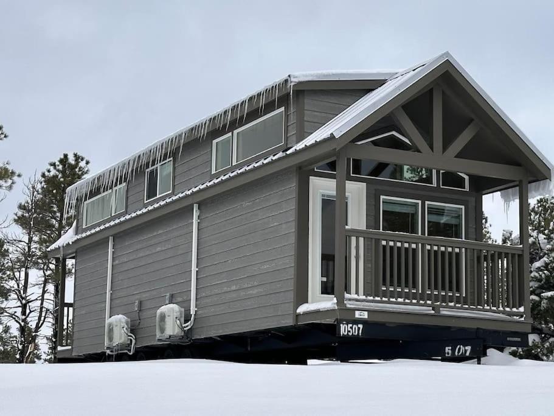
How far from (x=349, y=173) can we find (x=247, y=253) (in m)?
2.06

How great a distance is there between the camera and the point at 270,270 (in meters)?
14.0

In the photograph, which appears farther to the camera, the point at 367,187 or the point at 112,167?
the point at 112,167

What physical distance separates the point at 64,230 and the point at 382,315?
2463 centimetres

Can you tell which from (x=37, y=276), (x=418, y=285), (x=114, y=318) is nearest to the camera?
(x=418, y=285)

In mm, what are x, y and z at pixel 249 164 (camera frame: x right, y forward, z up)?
(-457, 14953, 705)

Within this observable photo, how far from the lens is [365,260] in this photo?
1434 centimetres

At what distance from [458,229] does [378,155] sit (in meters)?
2.99

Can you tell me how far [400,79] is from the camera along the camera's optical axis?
1345cm

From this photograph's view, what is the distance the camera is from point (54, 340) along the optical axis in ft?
112

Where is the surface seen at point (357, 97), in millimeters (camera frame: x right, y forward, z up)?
(1278, 14586, 1762)

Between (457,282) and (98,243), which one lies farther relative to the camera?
(98,243)

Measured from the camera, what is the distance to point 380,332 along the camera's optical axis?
1303cm

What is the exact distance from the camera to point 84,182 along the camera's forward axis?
68.8 feet

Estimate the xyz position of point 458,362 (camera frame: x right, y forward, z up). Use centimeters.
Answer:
(304, 1530, -257)

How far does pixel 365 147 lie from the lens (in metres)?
13.0

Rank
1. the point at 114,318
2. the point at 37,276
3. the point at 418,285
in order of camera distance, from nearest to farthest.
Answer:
the point at 418,285, the point at 114,318, the point at 37,276

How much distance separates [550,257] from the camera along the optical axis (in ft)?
71.8

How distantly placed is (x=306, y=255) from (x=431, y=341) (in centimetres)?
230

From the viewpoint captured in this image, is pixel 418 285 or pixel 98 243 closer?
pixel 418 285

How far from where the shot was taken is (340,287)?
12406mm

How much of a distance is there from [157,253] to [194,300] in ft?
6.31

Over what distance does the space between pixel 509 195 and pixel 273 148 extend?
14.0 feet
